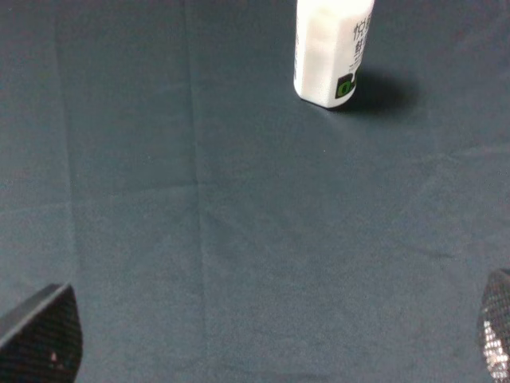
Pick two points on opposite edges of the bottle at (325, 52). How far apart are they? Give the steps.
Actual size ≈ 5.4 cm
Opposite edges: (295, 52), (361, 54)
Size in pixels = √((361 - 295)² + (54 - 52)²) = 66 px
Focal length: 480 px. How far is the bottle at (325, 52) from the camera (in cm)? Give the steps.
Depth = focal length × actual size / size in pixels = 480 × 5.4 / 66 = 39.3 cm
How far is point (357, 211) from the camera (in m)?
0.39
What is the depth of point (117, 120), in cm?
43.1
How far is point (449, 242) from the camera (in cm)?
37.2
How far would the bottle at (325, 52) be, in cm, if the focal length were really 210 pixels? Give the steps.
Depth = focal length × actual size / size in pixels = 210 × 5.4 / 66 = 17.2 cm
